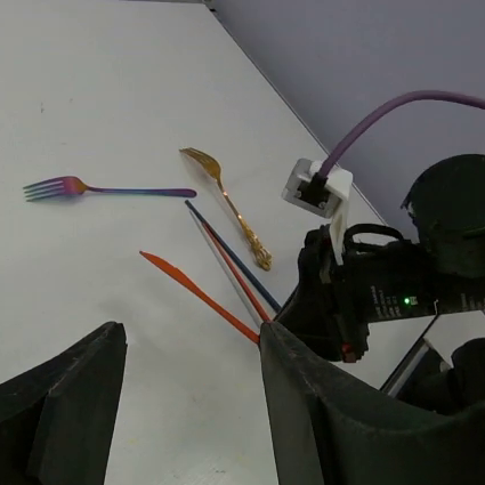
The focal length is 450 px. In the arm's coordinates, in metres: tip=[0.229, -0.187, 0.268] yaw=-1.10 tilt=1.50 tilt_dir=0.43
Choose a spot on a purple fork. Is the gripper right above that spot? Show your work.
Purple fork: pixel (70, 185)
Where the gripper would land: (46, 473)
Offset right in the picture ~ -0.033 m, after correcting for the viewing angle (in raw pixels, the point is right of the landing spot)
Offset up in the picture ~ 0.272 m
Picture right, in the arm's axes = (cos(yaw), sin(yaw)) = (cos(-1.10), sin(-1.10)) = (0.454, -0.891)
Picture up, in the arm's axes = (-sin(yaw), cos(yaw)) = (0.891, 0.454)
Move = offset right * picture right + offset up * picture up = -0.033 * (0.454, -0.891) + 0.272 * (0.891, 0.454) = (0.227, 0.153) m
Goal = tip + move = (0.229, -0.187) + (0.227, 0.153) = (0.456, -0.034) m
Distance to move = sqrt(0.227**2 + 0.153**2) = 0.274 m
Lined up (within 0.02 m)? 0.274 >= 0.02, so no
